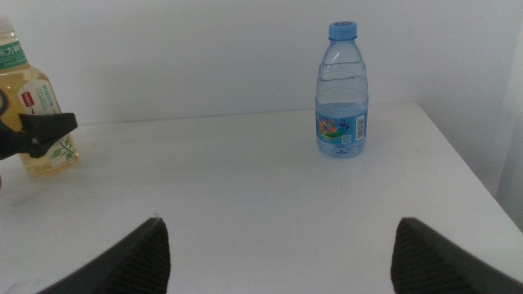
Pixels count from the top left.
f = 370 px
Of the left or right border of the picture, which does the blue cap located at (341,28) sit nearer to?
Answer: Right
Pushing a blind up over this picture from the bottom, which disappears first: the bottle located at (341,95) or the blue cap located at (341,28)?
Answer: The bottle
A graduated filter darkens the photo progressively toward its bottom edge. Which of the bottle located at (341,95) or the blue cap located at (341,28) gets darkened more?
Answer: The bottle
